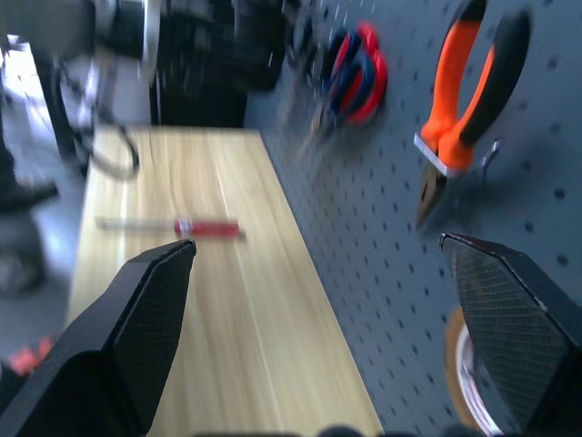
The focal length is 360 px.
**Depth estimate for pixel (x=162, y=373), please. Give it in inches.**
about 3.1 inches

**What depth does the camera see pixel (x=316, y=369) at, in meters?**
about 0.375 meters

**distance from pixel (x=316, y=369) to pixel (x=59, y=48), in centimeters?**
about 35.9 centimeters

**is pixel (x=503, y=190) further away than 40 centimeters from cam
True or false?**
false

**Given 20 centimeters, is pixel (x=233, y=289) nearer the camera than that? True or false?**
false

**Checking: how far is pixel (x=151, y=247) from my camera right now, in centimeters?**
about 44.4 centimeters

